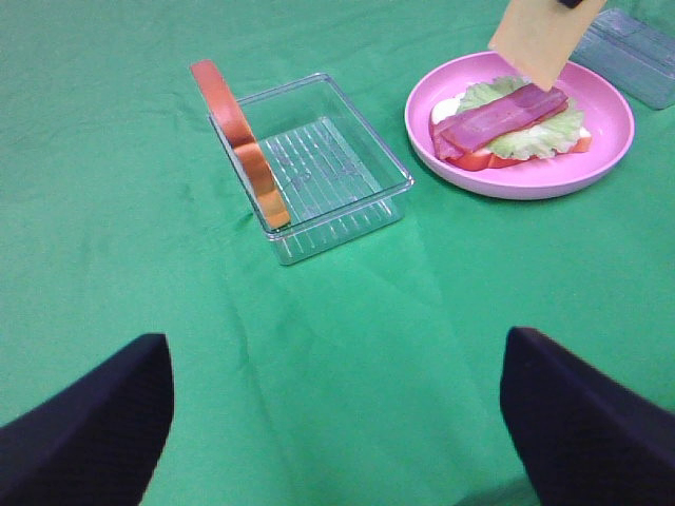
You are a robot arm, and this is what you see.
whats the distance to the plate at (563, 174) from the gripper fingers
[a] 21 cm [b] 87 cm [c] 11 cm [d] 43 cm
[d] 43 cm
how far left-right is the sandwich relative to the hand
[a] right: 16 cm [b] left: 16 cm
[a] right: 16 cm
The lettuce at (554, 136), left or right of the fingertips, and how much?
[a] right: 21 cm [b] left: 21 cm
[a] right: 21 cm
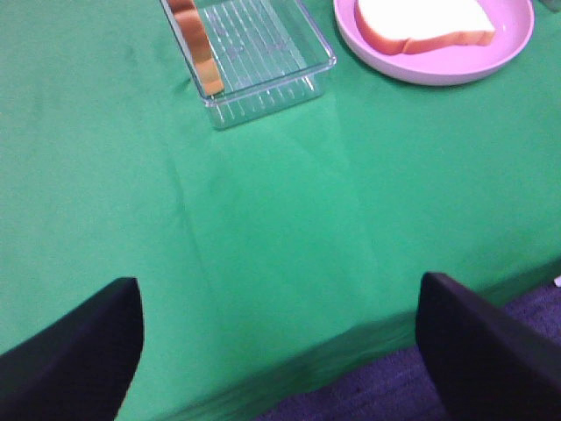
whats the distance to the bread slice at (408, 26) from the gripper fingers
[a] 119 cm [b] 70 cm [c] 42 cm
[c] 42 cm
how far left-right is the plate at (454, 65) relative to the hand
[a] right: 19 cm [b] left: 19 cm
[a] right: 19 cm
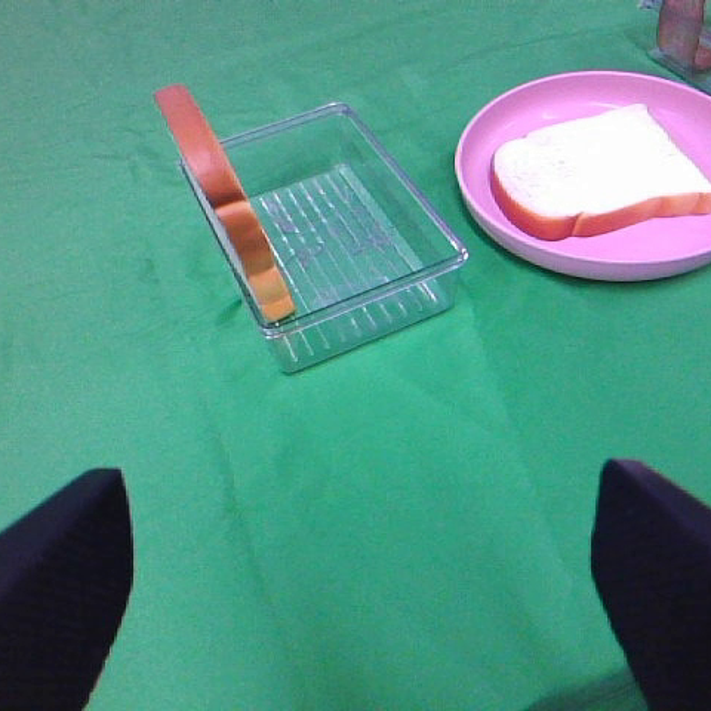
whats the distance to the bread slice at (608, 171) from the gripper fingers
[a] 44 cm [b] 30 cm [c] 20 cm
[a] 44 cm
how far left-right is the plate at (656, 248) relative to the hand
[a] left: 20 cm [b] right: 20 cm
[b] right: 20 cm
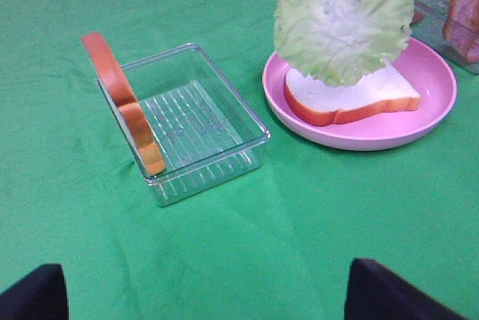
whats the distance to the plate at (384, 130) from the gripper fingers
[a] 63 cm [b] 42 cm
[b] 42 cm
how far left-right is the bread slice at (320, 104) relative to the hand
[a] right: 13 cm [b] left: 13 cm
[a] right: 13 cm
